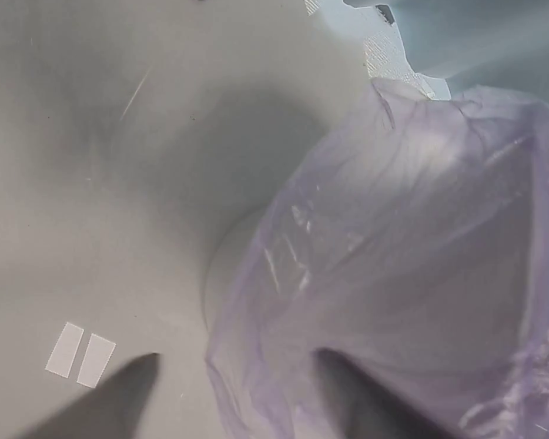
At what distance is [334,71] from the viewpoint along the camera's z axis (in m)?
0.39

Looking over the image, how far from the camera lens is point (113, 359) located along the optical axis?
8.27 inches

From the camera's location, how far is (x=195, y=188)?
267mm

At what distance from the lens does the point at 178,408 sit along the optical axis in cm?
23.6

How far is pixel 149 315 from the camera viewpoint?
23.3 cm

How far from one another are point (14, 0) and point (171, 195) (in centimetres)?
23.5

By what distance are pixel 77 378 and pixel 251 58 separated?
0.35 m

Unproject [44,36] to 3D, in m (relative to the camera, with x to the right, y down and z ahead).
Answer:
(-0.193, -0.157, 0.187)

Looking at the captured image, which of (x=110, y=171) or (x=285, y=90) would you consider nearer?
(x=110, y=171)

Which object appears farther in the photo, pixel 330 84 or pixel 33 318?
pixel 330 84

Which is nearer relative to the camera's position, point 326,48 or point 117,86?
point 117,86

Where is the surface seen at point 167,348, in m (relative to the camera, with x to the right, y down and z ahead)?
(-0.089, 0.112, 0.240)

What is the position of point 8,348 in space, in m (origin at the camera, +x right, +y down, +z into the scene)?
(-0.188, 0.098, 0.160)

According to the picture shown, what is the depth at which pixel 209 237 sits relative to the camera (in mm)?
273

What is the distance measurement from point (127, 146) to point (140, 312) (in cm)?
14.0

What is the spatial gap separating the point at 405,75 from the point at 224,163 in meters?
0.41

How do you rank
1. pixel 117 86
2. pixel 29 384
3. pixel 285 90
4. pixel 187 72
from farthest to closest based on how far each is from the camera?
pixel 285 90, pixel 187 72, pixel 117 86, pixel 29 384

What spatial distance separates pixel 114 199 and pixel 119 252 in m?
0.04

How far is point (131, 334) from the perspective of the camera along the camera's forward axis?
222 millimetres

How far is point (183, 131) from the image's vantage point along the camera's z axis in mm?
262

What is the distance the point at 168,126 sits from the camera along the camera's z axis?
0.25 metres

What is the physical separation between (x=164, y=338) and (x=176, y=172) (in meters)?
0.15

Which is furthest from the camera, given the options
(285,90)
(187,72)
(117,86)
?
(285,90)
